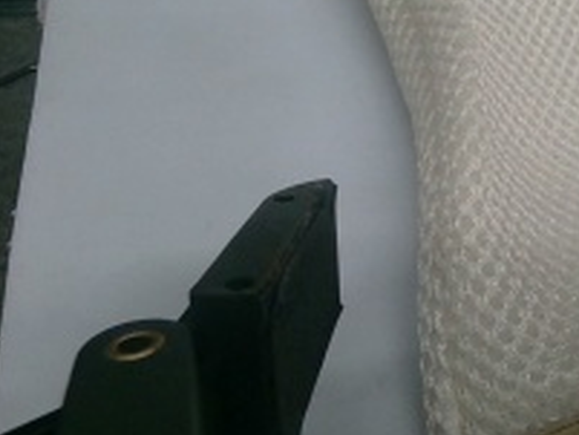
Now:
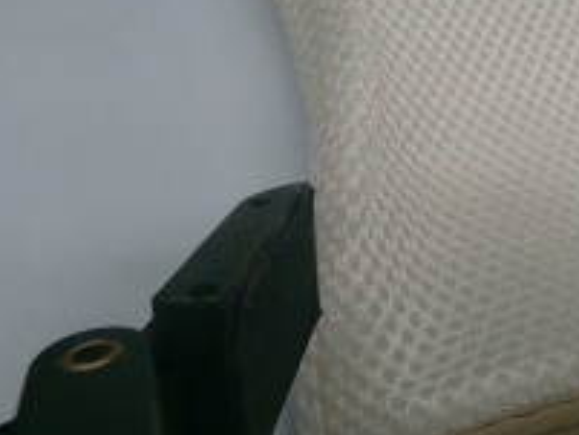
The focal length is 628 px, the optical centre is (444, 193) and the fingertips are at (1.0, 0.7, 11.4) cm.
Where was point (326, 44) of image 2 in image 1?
[435, 50]
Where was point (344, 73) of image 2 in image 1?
[451, 77]
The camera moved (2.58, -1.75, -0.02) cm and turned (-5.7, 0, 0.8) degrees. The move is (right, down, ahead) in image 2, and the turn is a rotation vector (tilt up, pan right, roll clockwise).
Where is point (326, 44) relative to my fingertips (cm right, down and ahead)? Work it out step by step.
Same point in image 1: (435, 50)
Lens distortion: small
Corrected for the turn = (435, 50) rotated by (5.7, 0, -0.8) degrees = (432, -17)
Disparity in x = 432 - 326 = 106 px
Pixels from centre = 432 - 444 = -12 px
Depth = (focal length * move right - pixels from centre * move ahead) / disparity = (628 * 2.58 - (-12) * (-0.02)) / 106 = (1620.24 - 0.24) / 106 = 1620 / 106 = 15.3 cm
Right of the camera = (x - centre x) * depth / focal length = (326 - 444) * 15.3 / 628 = -2.9 cm
Down from the camera = (y - centre y) * depth / focal length = (44 - 193) * 15.3 / 628 = -3.6 cm
From the fingertips = (right, down, depth) - fingertips = (-2.9, -3.6, 15.3) - (1.0, 0.7, 11.4) = (-3.9, -4.3, 3.9) cm
Would closing now pinch that exact spot? no
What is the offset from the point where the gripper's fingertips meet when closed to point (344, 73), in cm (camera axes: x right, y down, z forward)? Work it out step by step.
Same point in image 1: (451, 77)
Lens distortion: small
Corrected for the turn = (451, 77) rotated by (5.7, 0, -0.8) degrees = (449, 11)
Disparity in x = 449 - 344 = 105 px
Pixels from centre = 449 - 444 = 5 px
Depth = (focal length * move right - pixels from centre * move ahead) / disparity = (628 * 2.58 - 5 * (-0.02)) / 105 = (1620.24 - (-0.1)) / 105 = 1620.34 / 105 = 15.4 cm
Right of the camera = (x - centre x) * depth / focal length = (344 - 444) * 15.4 / 628 = -2.5 cm
Down from the camera = (y - centre y) * depth / focal length = (73 - 193) * 15.4 / 628 = -2.9 cm
From the fingertips = (right, down, depth) - fingertips = (-2.5, -2.9, 15.4) - (1.0, 0.7, 11.4) = (-3.5, -3.6, 4.0) cm
Would closing now pinch that exact spot? no
